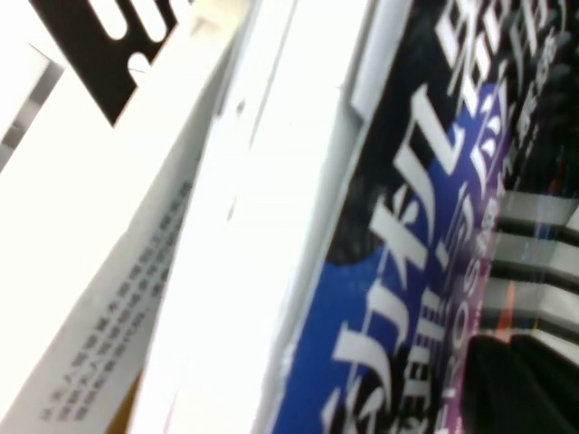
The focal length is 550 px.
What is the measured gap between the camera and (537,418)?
0.084 metres

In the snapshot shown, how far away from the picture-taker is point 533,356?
0.104m

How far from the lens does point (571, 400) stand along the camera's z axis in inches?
3.55

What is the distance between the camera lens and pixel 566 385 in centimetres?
9.3
